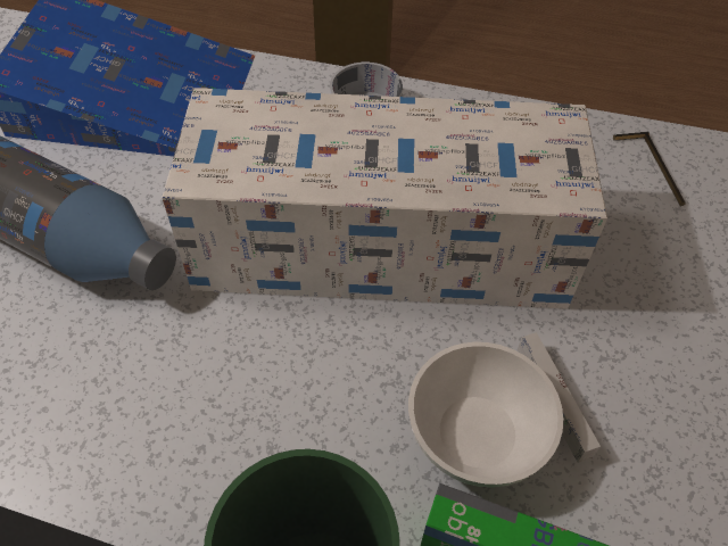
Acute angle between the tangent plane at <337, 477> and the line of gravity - 0 deg
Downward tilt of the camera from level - 54 deg
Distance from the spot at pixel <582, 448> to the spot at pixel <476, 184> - 16 cm
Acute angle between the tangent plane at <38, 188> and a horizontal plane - 7 deg
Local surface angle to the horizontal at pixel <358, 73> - 88 deg
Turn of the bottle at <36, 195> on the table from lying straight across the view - 30 deg
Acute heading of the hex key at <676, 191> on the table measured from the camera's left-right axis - 82 deg
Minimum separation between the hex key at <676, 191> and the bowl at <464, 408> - 21 cm
